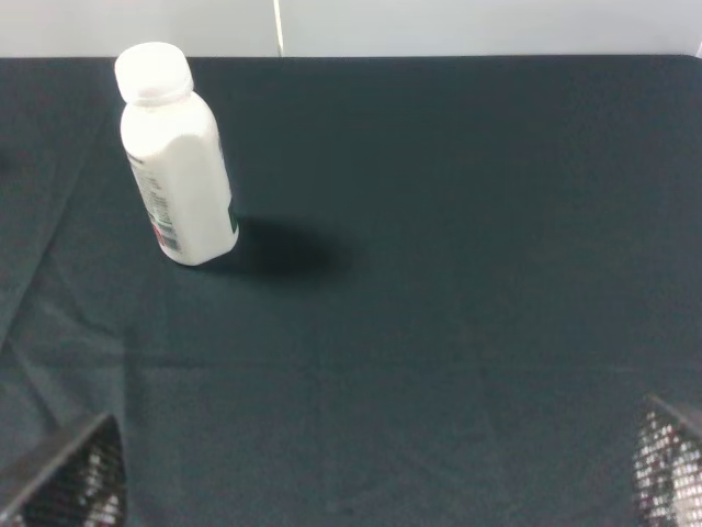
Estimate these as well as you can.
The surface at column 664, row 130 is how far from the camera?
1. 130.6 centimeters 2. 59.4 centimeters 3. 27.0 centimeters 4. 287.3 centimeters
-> 2
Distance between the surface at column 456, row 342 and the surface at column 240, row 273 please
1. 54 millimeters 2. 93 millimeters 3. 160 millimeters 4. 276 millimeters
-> 3
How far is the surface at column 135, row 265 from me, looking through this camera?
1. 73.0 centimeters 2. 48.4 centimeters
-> 2
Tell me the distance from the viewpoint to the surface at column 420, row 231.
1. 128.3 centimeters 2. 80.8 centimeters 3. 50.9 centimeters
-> 3
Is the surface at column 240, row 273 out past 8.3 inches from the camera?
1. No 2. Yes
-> 2
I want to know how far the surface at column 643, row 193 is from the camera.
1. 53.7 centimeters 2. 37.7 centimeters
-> 1
